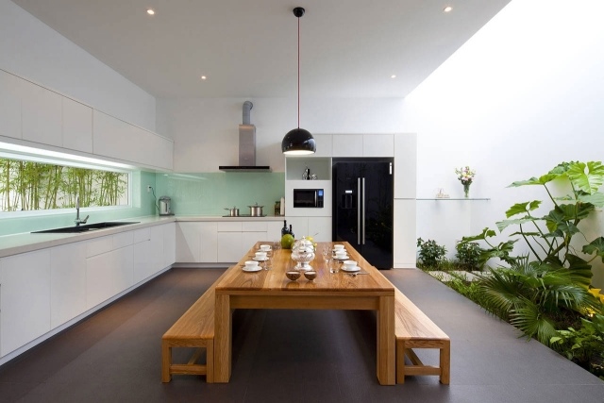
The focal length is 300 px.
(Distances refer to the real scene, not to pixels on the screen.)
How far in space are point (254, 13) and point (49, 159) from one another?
8.76ft

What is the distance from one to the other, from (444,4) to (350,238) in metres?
3.19

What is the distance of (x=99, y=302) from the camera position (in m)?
3.01

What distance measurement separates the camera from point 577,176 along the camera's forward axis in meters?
2.85

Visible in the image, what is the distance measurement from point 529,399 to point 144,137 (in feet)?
16.1

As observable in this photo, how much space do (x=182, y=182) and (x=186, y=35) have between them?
2811 millimetres

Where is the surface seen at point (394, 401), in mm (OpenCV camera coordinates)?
(544, 1183, 1744)

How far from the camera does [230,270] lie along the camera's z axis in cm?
227

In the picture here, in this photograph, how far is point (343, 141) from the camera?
4.81 metres

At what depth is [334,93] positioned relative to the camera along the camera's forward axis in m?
4.98

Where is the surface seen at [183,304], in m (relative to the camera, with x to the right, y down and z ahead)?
(-1.34, 1.16, 3.33)

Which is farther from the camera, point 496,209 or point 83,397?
point 496,209

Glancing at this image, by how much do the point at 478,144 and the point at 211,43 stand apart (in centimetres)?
445

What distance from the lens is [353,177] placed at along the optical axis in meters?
4.73

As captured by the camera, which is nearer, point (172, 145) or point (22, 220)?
point (22, 220)

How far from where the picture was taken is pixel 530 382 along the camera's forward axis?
1.94 metres

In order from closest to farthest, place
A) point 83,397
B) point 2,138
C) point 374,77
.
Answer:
point 83,397 < point 2,138 < point 374,77

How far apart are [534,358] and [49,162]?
4.90m

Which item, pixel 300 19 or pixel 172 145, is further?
pixel 172 145

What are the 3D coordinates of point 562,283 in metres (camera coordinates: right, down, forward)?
(2.30, 0.73, 2.61)

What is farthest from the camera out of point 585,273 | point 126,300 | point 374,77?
point 374,77

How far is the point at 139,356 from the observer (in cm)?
226

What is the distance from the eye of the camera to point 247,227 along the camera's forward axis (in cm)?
478
